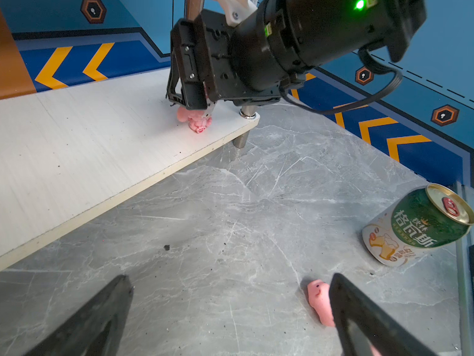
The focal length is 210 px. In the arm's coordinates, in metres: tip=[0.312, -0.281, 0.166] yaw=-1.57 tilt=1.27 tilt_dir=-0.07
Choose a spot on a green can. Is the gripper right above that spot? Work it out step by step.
Green can: at (432, 217)
Going straight down, the gripper lands at: (191, 343)
Offset right in the image ≈ 0.251 m
Offset up in the image ≈ 0.098 m
Image right, in the arm's axes = (cos(yaw), sin(yaw)) = (cos(-1.57), sin(-1.57)) = (0.001, -1.000)
Image up, in the arm's axes = (-sin(yaw), cos(yaw)) = (1.000, 0.001)
Move = offset right * image right + offset up * image up = 0.251 * (0.001, -1.000) + 0.098 * (1.000, 0.001) = (0.098, -0.251) m
Target = tip + move = (0.312, -0.281) + (0.098, -0.251) = (0.410, -0.532) m
Distance to move = sqrt(0.098^2 + (-0.251)^2) = 0.269 m
Lined up (within 0.02 m)? 0.269 >= 0.02, so no
